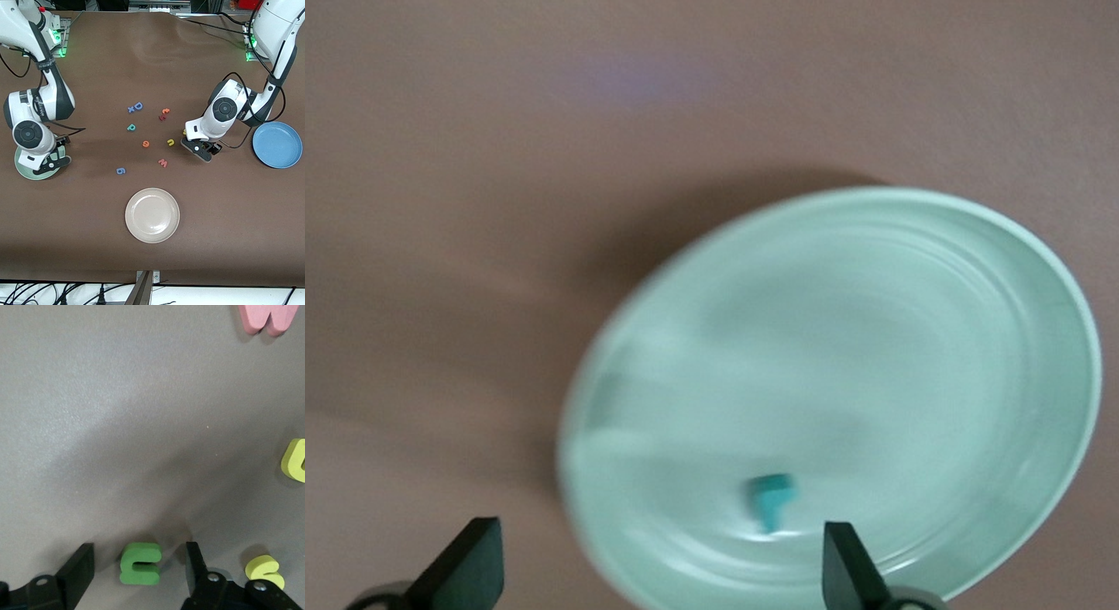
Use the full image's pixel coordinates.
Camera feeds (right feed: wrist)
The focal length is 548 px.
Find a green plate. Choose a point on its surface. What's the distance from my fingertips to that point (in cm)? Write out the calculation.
Where the fingertips would meet: at (668, 532), depth ≈ 16.4 cm
Green plate: at (926, 334), depth ≈ 20.3 cm
Forward = object depth - fingertip depth = 20.3 - 16.4 = 3.9 cm
Right of the fingertips ≈ 9.4 cm
Down from the fingertips ≈ -6.0 cm
Straight-line distance = sqrt(forward^2 + right^2 + down^2) = sqrt(3.9^2 + 9.4^2 + (-6.0)^2) = 11.8 cm
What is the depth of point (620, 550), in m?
0.215
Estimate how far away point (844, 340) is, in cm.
20.1
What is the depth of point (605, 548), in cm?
21.0
